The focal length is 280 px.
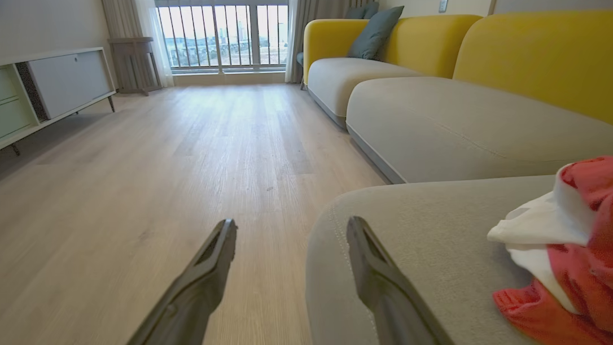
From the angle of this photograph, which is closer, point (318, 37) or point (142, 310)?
point (142, 310)

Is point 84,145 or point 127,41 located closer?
point 84,145

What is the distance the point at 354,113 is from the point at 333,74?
1.715 ft

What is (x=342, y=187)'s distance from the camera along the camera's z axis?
117.5 centimetres

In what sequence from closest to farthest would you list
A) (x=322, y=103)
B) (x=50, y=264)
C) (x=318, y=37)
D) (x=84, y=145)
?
(x=50, y=264)
(x=84, y=145)
(x=322, y=103)
(x=318, y=37)

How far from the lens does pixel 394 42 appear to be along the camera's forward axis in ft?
7.101

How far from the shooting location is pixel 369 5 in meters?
3.001

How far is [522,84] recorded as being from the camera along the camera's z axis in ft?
3.818

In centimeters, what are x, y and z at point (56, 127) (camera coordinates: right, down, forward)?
(-188.4, -34.3, 194.8)

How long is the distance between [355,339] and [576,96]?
1176 mm

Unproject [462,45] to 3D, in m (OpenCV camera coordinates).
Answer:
(0.831, -0.680, 1.544)

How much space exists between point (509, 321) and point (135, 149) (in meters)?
1.793

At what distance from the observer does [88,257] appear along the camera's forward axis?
0.796 metres

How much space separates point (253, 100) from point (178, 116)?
70.9cm

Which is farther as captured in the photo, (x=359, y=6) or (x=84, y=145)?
(x=359, y=6)

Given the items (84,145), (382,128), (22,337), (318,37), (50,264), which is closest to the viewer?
(22,337)

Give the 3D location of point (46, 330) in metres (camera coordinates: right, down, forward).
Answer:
(-0.607, 0.369, 0.581)

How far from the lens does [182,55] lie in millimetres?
3460

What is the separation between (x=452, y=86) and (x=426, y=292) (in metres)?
1.176

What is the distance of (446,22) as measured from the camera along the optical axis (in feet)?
5.367

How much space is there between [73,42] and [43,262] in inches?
92.28

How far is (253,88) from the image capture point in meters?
3.156

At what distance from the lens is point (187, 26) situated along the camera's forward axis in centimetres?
334.8
